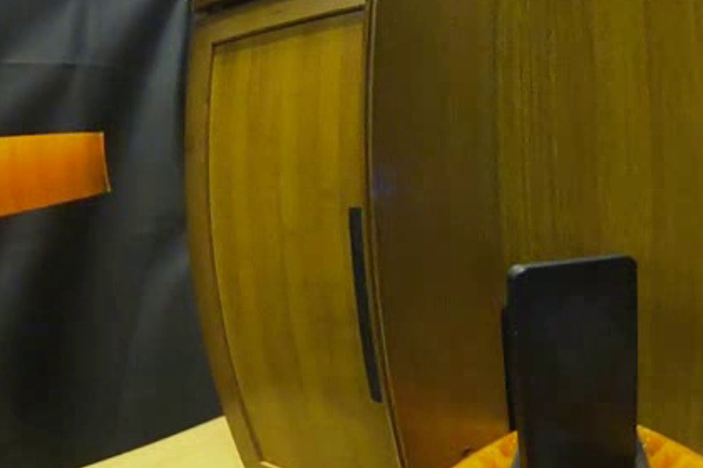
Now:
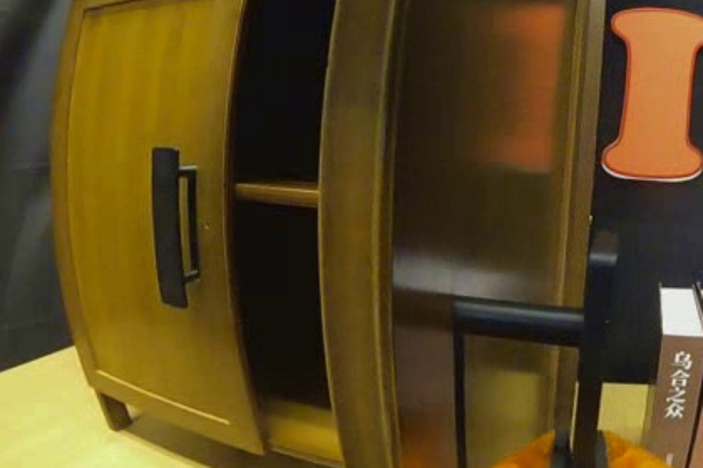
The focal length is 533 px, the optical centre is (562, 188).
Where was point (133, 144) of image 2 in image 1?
[307, 195]
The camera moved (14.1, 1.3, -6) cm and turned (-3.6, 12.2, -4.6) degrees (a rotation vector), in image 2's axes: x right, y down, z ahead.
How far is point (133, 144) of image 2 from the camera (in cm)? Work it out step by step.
Match in image 1: (307, 195)
Lens distortion: too large to triangulate
Depth by eye ≈ 39.1 cm
